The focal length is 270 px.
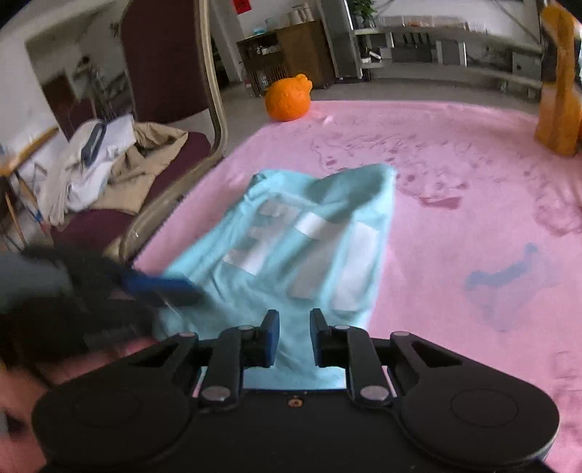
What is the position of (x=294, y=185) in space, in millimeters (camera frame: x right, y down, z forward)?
(-3, -76, 309)

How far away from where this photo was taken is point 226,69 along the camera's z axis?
3190 mm

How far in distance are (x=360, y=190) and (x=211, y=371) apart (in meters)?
0.244

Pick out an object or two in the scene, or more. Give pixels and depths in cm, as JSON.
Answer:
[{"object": "light-blue shirt", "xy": [309, 233], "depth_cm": 25.5}, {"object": "orange ball-shaped toy", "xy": [288, 97], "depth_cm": 47.7}, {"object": "chair", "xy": [171, 109], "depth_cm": 54.6}, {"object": "pink blanket", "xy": [455, 175], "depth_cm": 28.6}]

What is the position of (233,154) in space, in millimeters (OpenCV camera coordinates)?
(-118, -180, 473)

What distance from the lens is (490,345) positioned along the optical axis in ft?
0.496

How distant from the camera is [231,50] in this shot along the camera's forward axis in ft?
8.956

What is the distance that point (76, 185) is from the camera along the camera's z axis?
13.13 inches

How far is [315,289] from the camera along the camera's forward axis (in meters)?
0.221

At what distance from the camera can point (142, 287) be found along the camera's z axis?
6.78 inches

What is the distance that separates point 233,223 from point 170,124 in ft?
1.597

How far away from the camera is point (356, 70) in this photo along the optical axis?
185.9 centimetres

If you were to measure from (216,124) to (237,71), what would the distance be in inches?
132.06

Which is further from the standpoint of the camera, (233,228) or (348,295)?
(233,228)

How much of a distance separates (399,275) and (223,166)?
0.358 metres

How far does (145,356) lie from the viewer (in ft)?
0.227

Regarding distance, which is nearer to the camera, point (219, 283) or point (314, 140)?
point (219, 283)

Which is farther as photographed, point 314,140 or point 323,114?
point 323,114
